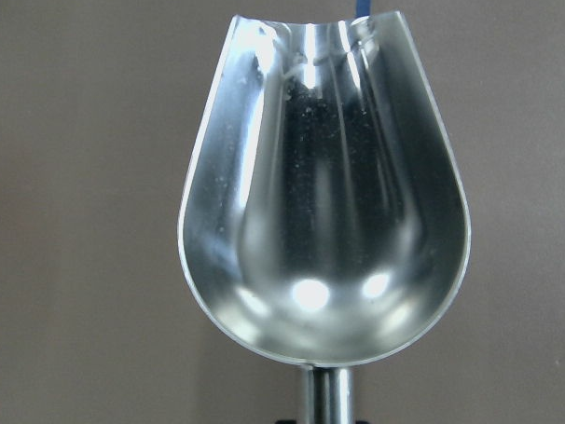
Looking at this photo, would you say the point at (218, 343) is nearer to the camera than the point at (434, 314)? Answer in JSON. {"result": false}
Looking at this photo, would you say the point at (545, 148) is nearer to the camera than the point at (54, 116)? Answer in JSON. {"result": true}
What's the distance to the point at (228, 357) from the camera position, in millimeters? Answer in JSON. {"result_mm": 264}
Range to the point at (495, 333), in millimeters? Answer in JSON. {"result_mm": 249}
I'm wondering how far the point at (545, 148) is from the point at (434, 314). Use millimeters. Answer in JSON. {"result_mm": 193}
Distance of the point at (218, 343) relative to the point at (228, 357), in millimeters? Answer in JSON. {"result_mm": 11}
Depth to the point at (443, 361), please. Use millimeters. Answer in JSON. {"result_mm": 250}
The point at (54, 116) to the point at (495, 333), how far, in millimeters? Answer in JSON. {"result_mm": 321}
